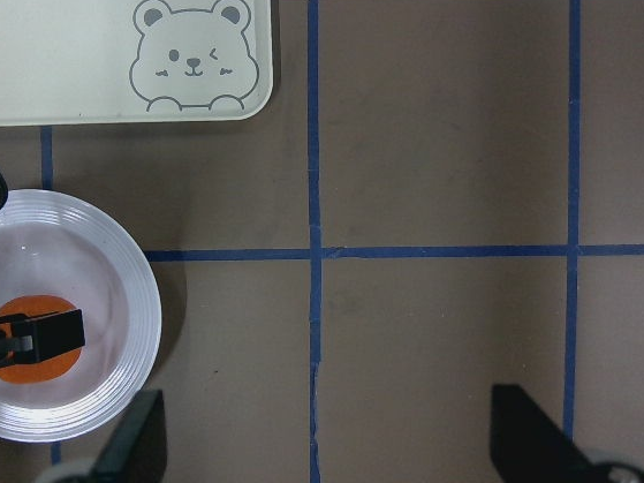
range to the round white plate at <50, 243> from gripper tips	15 in
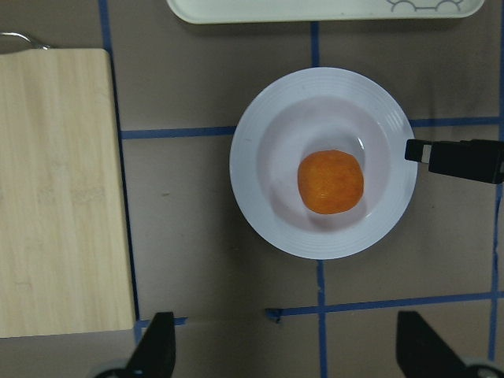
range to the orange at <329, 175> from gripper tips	10 in
